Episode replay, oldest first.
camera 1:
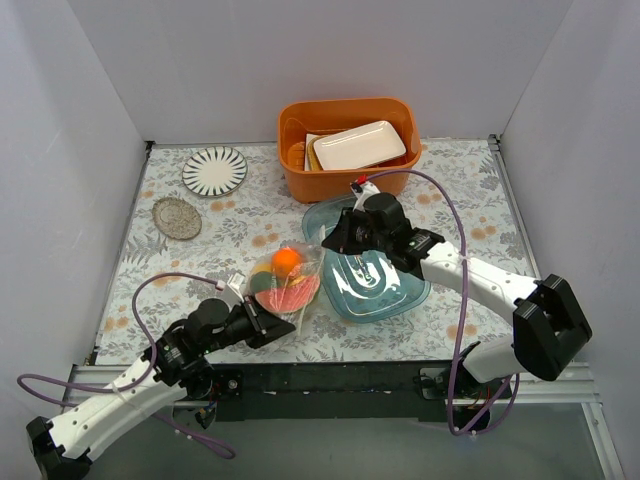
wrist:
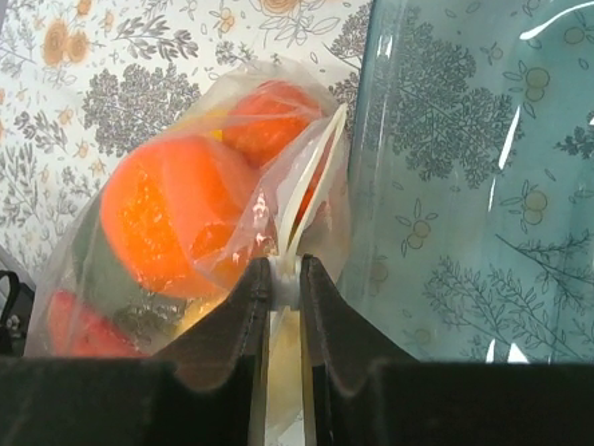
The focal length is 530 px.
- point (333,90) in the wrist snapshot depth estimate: 322 millimeters
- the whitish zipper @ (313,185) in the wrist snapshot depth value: 151 millimeters
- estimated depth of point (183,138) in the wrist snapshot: 235 millimeters
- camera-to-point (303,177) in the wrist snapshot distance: 146 millimeters
